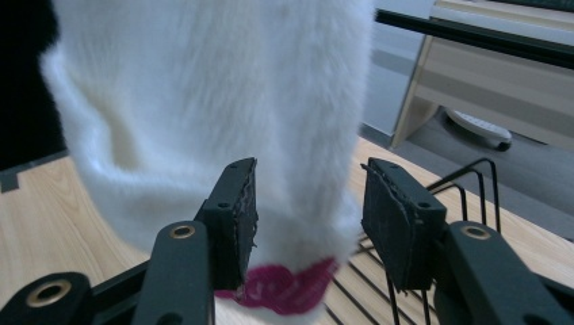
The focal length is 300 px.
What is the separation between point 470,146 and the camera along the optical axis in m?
1.68

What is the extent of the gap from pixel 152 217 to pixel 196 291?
0.10 meters

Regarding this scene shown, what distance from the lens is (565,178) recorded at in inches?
58.91

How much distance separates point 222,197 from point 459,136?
200.6cm

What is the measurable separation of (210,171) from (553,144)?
1.47 metres

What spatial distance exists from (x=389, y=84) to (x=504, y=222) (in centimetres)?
117.5

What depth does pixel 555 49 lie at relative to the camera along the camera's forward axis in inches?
30.86

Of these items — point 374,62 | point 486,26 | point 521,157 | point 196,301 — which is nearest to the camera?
point 196,301

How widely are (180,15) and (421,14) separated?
132.8 centimetres

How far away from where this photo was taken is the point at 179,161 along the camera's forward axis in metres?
0.15

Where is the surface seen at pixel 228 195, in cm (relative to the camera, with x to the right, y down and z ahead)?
(-1.5, 0.9, 7.8)

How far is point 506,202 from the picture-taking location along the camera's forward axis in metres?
1.33

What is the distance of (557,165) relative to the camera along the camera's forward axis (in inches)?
62.08

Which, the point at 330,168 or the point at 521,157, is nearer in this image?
the point at 330,168

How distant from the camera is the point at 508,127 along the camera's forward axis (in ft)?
4.02

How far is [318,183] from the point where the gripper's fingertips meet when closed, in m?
0.02

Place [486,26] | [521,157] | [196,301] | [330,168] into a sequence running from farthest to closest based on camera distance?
[521,157], [486,26], [330,168], [196,301]

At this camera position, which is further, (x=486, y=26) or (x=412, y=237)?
(x=486, y=26)

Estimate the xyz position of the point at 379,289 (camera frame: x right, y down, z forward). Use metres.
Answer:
(0.109, 0.148, 0.342)

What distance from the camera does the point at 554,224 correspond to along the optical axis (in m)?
1.24

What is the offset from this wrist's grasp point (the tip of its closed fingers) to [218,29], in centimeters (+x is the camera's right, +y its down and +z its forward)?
(-3.9, -6.6, 1.9)

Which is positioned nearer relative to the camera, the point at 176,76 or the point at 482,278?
the point at 482,278

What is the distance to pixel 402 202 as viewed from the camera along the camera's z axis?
3.00 inches

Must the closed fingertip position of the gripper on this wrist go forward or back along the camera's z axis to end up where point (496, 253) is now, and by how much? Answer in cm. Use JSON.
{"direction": "back", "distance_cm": 5.6}

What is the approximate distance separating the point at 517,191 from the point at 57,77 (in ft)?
5.77

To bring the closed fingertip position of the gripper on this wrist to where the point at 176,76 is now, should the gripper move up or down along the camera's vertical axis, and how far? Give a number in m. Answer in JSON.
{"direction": "up", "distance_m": 0.049}

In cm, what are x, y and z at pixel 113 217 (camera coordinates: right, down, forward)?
(-8.1, 2.6, 13.7)
